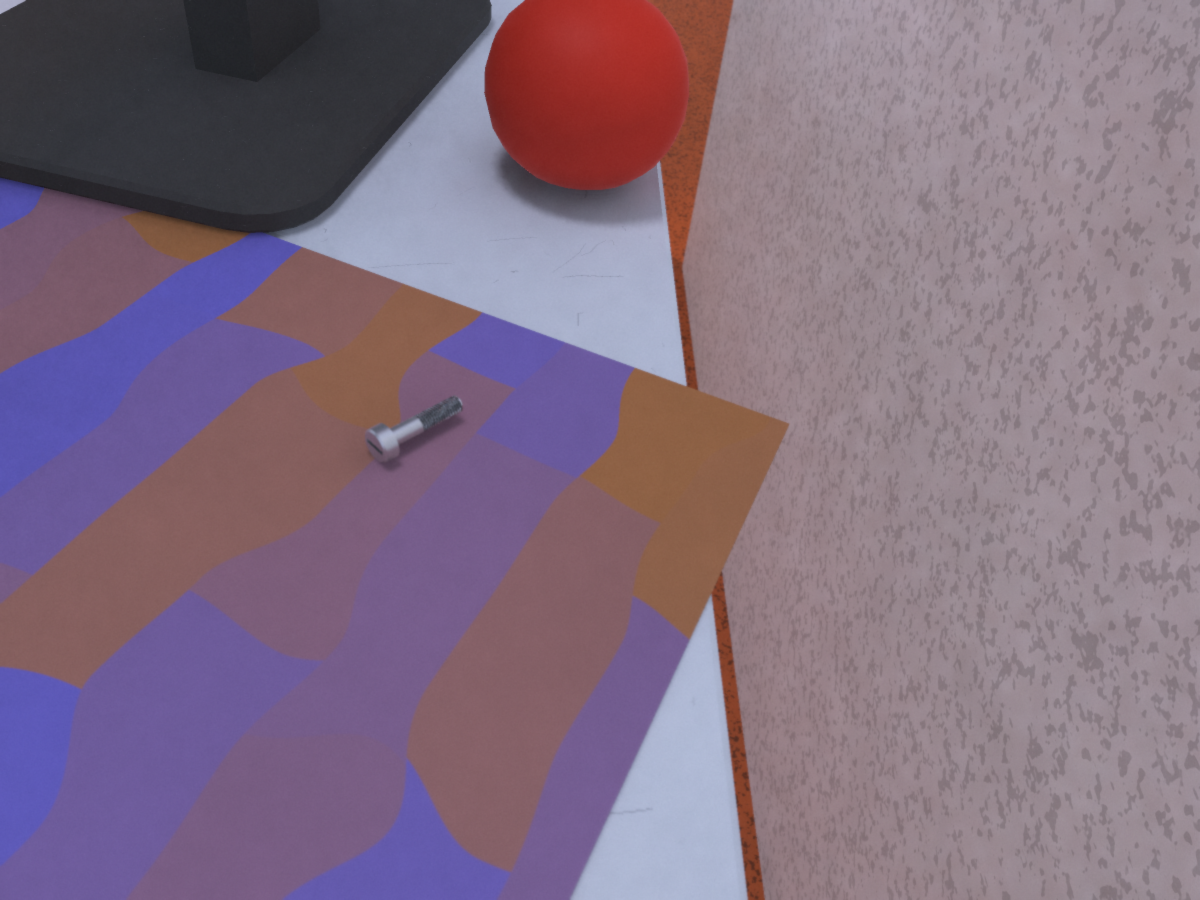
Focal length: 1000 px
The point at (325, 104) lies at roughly 0.370 m from the camera.
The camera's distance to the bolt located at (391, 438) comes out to 0.252 m.
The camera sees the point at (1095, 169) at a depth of 0.485 m.
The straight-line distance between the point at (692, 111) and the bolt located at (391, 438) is 2.094 m.
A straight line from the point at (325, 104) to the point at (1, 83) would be 0.112 m long.
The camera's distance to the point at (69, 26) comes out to 0.394 m.
